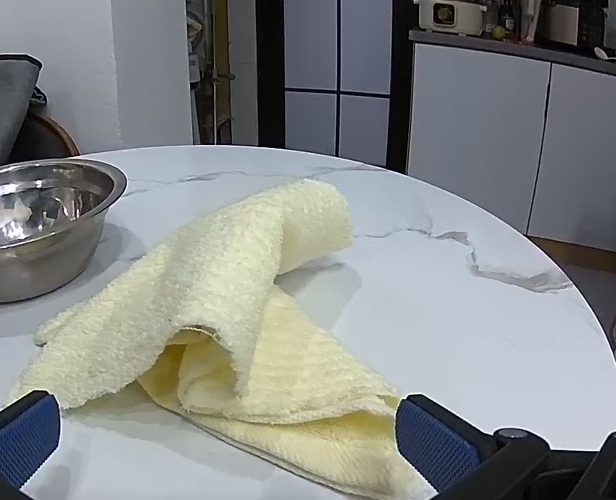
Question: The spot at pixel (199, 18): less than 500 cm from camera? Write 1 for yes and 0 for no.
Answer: 1

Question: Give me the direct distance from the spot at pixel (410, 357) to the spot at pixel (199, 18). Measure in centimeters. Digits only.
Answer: 224.0

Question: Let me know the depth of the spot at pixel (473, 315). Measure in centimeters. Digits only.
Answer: 29.3

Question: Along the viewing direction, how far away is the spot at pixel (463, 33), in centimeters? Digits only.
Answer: 177.5

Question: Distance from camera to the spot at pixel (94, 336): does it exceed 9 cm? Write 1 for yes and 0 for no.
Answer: 1

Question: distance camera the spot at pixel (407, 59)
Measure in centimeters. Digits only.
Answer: 234.6

